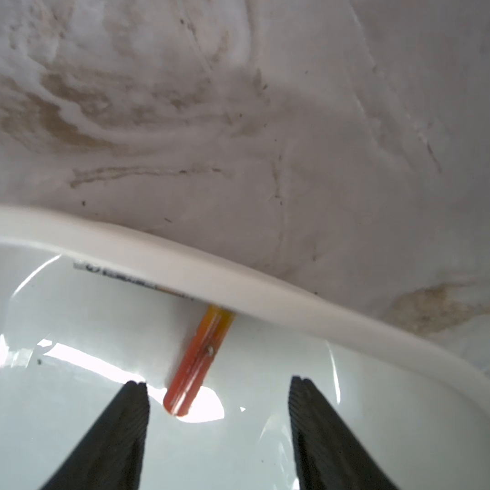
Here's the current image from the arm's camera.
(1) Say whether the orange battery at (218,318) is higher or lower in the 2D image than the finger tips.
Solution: Higher
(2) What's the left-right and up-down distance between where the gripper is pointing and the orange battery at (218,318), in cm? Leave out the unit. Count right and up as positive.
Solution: [-0.1, +0.6]
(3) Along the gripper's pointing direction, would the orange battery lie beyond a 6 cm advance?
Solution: No
